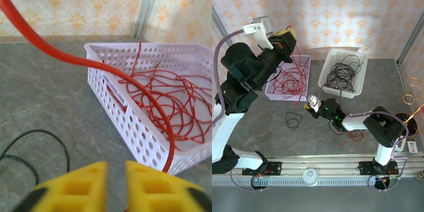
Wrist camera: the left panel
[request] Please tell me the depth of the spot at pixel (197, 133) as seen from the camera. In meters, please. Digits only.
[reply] 0.30
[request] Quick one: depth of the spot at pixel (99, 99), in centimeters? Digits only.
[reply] 31
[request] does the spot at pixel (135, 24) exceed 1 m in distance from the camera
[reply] no
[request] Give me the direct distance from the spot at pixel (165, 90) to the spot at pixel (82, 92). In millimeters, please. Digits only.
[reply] 185
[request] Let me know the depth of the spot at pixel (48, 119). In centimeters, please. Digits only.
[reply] 27
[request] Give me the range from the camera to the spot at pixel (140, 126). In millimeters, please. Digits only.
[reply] 206
